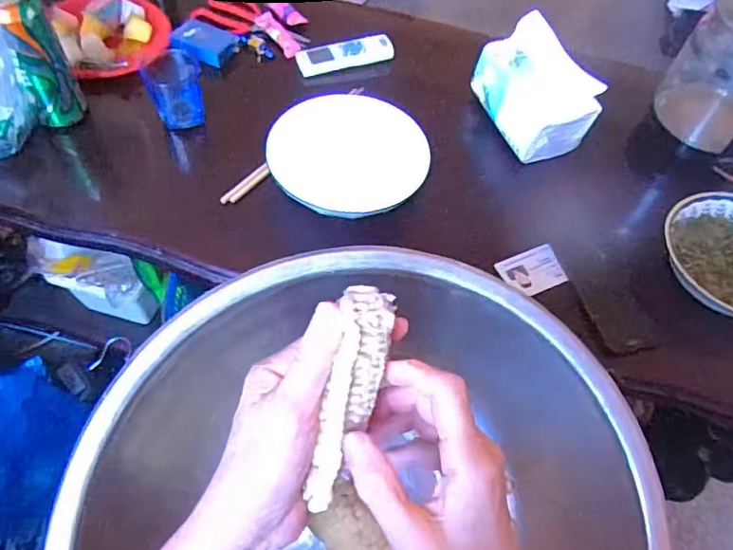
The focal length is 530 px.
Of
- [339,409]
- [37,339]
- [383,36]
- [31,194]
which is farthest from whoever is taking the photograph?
[37,339]

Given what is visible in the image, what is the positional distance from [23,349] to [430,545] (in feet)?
3.105

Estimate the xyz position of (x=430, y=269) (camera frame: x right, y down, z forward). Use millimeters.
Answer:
(45, -4, 376)

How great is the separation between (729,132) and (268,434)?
0.723m

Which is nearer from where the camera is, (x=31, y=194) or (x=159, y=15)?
(x=31, y=194)

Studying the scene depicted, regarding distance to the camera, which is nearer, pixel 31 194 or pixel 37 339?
pixel 31 194

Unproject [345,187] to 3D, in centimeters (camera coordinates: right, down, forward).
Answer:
(-2.5, -10.7, 64.8)

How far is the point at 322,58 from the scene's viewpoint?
0.809 metres

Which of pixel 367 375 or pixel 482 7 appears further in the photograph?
pixel 482 7

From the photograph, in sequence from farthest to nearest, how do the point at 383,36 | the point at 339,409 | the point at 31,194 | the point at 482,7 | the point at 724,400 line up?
the point at 482,7
the point at 383,36
the point at 31,194
the point at 724,400
the point at 339,409

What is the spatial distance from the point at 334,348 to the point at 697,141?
2.271 ft

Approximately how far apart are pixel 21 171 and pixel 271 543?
0.657 m

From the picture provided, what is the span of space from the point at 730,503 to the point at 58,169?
1196 millimetres

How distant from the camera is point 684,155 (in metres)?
0.753

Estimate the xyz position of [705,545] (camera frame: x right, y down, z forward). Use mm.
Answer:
(552, 442, 864)

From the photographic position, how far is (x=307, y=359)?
27.8 centimetres

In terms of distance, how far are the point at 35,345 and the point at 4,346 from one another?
2.01 inches

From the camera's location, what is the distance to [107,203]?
2.725ft

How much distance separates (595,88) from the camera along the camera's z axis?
0.694 metres

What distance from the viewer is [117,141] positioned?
2.678ft

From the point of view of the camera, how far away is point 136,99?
81.0 centimetres

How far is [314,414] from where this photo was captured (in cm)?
27.8

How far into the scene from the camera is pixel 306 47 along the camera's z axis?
0.835 meters
